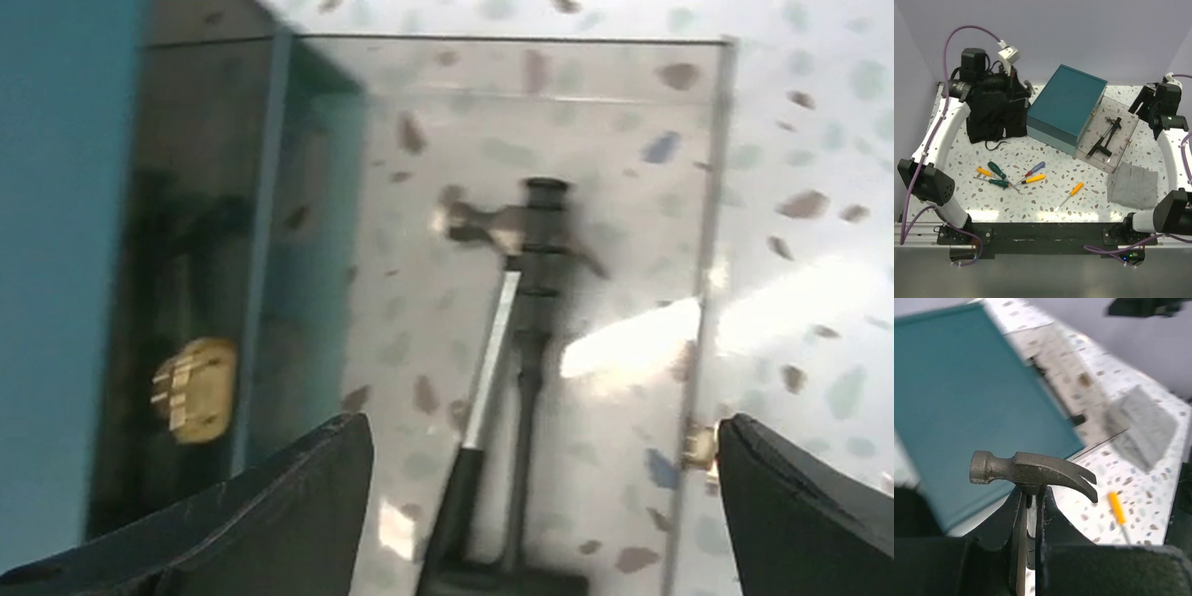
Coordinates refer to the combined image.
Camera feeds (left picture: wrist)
In this image, is the brass clasp seen at (196, 389) less than 10 inches from the tips of the fingers?
a) Yes b) No
-> a
